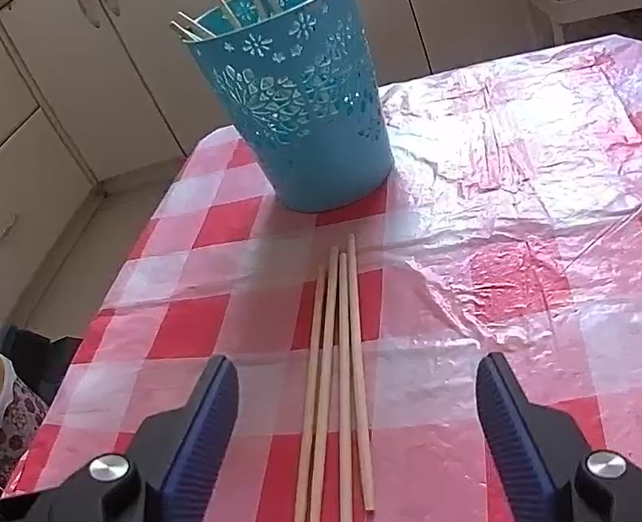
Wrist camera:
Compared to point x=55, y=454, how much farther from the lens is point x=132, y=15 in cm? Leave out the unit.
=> 85.4
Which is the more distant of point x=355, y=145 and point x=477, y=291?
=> point x=355, y=145
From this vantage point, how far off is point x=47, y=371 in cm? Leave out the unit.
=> 95.7
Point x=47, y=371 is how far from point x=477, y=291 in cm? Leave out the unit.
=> 96.5
